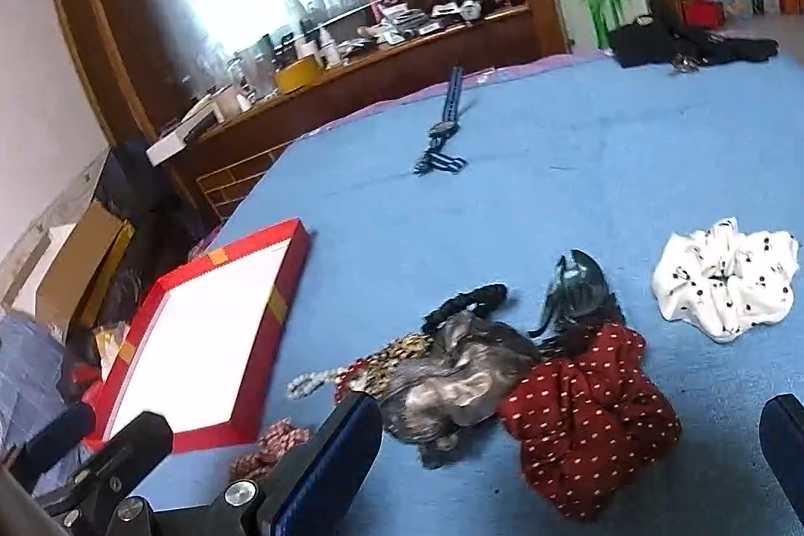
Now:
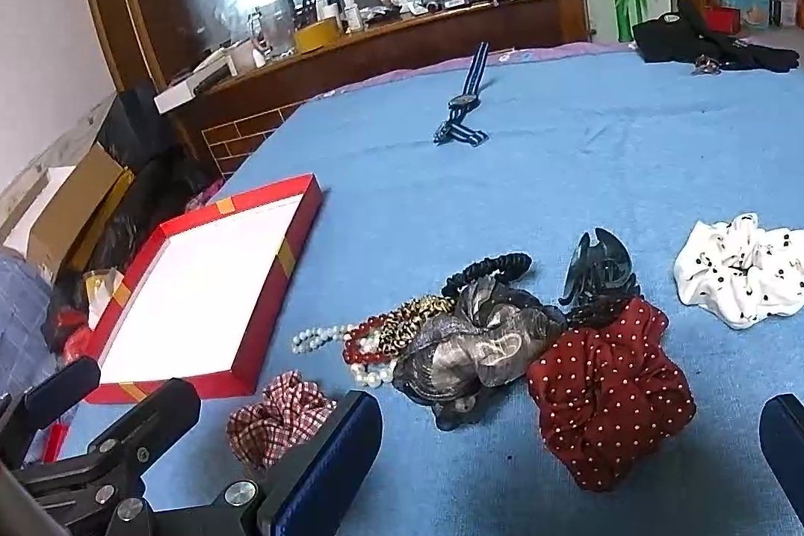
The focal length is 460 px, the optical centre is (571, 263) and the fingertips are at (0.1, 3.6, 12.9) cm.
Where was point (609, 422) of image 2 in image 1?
[586, 454]
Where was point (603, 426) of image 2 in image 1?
[580, 458]
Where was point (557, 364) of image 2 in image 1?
[528, 399]
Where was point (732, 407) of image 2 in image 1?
[721, 423]
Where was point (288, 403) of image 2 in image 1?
[282, 450]
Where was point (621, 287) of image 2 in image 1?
[594, 311]
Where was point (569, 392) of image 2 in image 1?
[544, 426]
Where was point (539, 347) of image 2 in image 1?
[509, 384]
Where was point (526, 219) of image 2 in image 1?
[505, 246]
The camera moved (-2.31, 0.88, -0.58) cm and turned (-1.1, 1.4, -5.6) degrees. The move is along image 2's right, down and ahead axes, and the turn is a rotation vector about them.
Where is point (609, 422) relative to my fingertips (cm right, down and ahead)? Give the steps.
Same point in image 1: (586, 454)
Lens distortion: small
With the camera's turn undone = (586, 454) rotated by (1.1, -1.4, 5.6) degrees = (557, 444)
Shift in x = 557 - 609 = -52 px
Pixels from centre = 557 - 571 = -14 px
Depth = (focal length * move right - pixels from centre * move ahead) / shift = (460 * (-2.31) - (-14) * (-0.58)) / (-52) = (-1062.6 - 8.12) / (-52) = -1070.72 / (-52) = 20.6 cm
Right of the camera: about 1.8 cm
Down from the camera: about 7.5 cm
From the fingertips = (right, down, depth) - fingertips = (1.8, 7.5, 20.6) - (0.1, 3.6, 12.9) = (1.7, 3.9, 7.7) cm
Would the fingertips close on that exact spot? no
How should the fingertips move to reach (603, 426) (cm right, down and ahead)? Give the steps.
Same point in image 1: (580, 458)
Lens distortion: small
With the camera's turn undone = (580, 458) rotated by (1.1, -1.4, 5.6) degrees = (550, 447)
Shift in x = 550 - 603 = -53 px
Pixels from centre = 550 - 571 = -21 px
Depth = (focal length * move right - pixels from centre * move ahead) / shift = (460 * (-2.31) - (-21) * (-0.58)) / (-53) = (-1062.6 - 12.18) / (-53) = -1074.78 / (-53) = 20.3 cm
Right of the camera: about 1.5 cm
Down from the camera: about 7.5 cm
From the fingertips = (right, down, depth) - fingertips = (1.5, 7.5, 20.3) - (0.1, 3.6, 12.9) = (1.4, 3.9, 7.4) cm
Would the fingertips close on that exact spot? no
